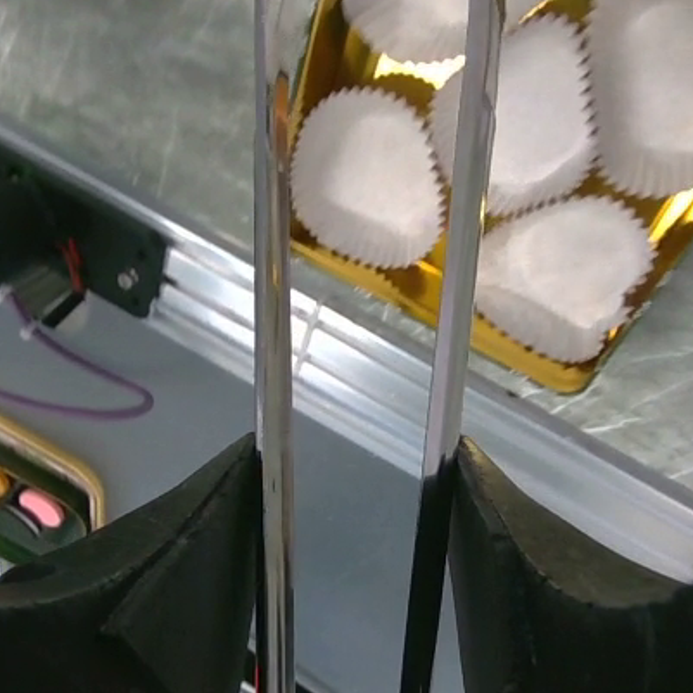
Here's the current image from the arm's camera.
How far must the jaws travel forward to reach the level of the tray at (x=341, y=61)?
Roughly 20.5 cm ahead of the tips.

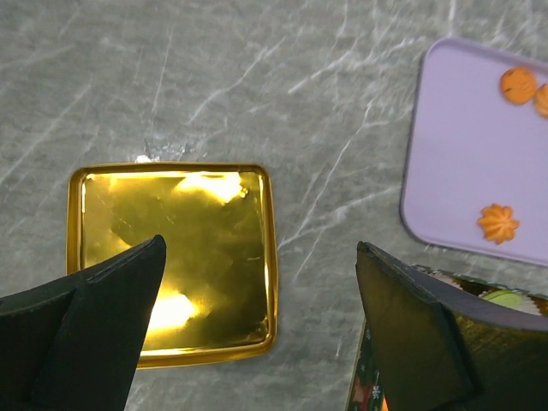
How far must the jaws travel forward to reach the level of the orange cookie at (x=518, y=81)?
Roughly 26.4 cm ahead of the tips.

